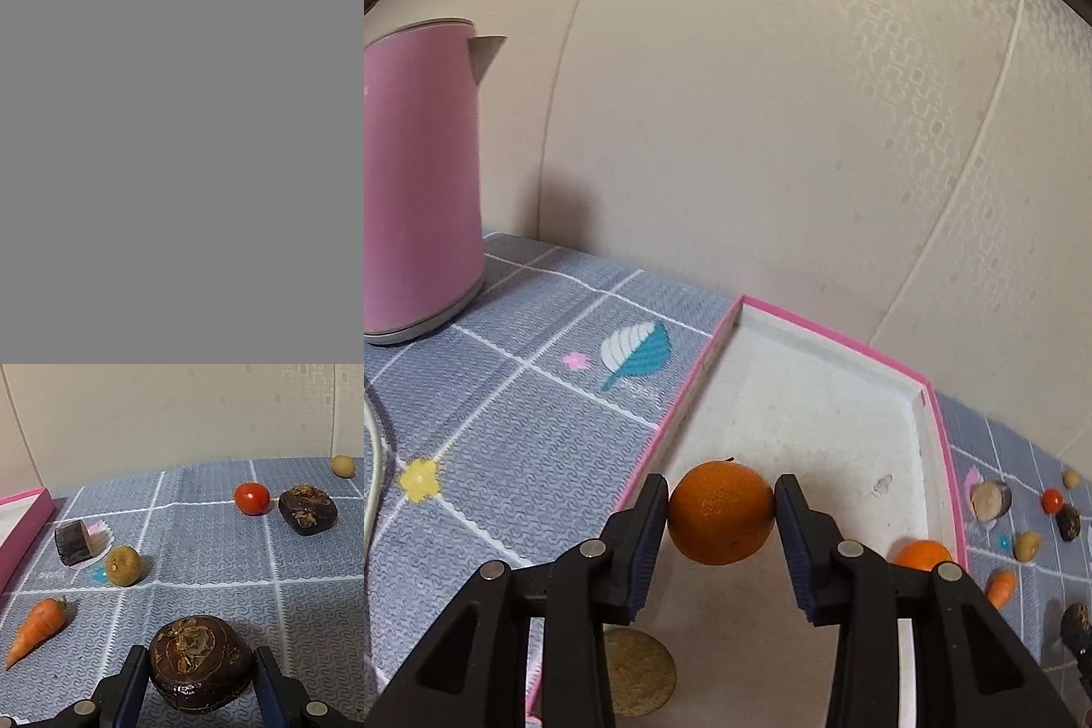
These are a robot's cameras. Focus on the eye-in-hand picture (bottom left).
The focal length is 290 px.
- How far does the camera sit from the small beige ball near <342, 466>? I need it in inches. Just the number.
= 10.3
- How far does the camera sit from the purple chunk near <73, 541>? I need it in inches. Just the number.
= 8.2
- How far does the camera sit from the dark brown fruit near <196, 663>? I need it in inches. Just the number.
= 4.1
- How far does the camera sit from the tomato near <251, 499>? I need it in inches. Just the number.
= 8.9
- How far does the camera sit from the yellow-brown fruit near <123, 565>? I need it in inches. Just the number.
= 7.3
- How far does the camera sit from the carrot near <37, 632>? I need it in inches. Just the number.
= 6.3
